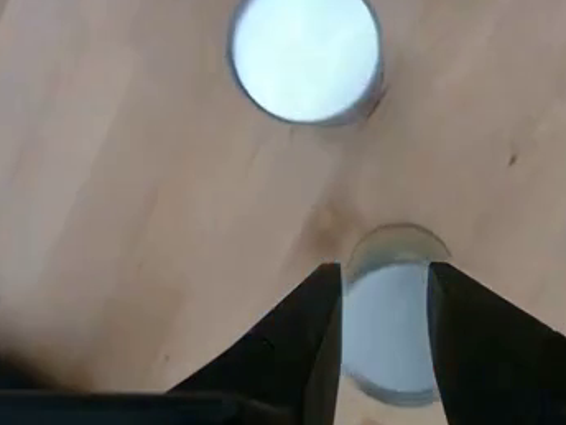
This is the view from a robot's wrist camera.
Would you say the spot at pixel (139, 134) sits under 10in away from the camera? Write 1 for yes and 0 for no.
0

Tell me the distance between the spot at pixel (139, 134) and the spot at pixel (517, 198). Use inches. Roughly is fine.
9

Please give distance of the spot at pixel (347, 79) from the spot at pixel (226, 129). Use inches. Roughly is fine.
5

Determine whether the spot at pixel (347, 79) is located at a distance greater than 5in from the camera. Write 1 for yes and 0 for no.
1

